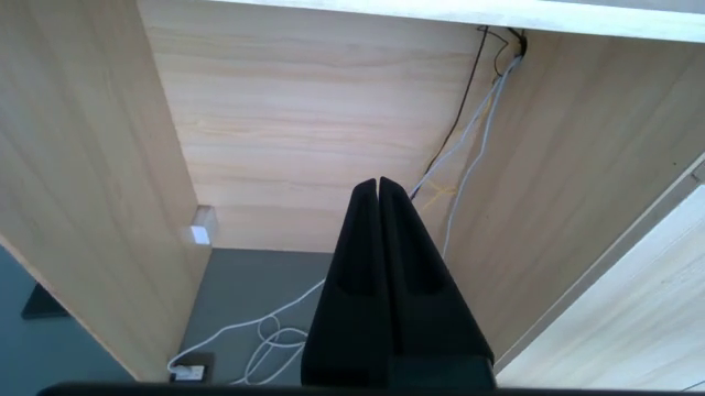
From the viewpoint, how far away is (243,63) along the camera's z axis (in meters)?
0.77

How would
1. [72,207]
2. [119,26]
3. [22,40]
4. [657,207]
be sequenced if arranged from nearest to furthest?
[657,207] < [22,40] < [72,207] < [119,26]

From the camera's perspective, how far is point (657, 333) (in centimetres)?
57.9

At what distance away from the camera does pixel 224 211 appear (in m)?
1.09

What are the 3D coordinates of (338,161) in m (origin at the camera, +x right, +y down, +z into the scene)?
(-0.016, -0.121, 0.952)

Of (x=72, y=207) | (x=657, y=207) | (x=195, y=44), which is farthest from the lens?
(x=195, y=44)

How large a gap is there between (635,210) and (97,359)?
1.18 meters

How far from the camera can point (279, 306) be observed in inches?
43.01

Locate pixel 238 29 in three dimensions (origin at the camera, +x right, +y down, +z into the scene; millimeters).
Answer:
(-209, -354, 722)

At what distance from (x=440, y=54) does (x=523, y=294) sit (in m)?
0.50

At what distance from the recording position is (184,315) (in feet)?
3.34

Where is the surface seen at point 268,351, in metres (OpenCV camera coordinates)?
(-0.213, 0.401, 1.026)

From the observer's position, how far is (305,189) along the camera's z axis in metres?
1.03

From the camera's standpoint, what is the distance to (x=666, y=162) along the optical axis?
0.40 meters

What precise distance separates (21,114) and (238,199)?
1.943 ft

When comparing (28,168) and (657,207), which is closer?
(657,207)

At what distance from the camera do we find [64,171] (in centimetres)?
55.3

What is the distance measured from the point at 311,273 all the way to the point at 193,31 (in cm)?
73.3

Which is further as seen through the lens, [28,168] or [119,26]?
[119,26]

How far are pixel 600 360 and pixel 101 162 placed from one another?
0.95 metres

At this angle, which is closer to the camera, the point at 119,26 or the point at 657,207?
the point at 657,207

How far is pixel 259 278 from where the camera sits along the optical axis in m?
1.14

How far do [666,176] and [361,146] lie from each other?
62.0cm
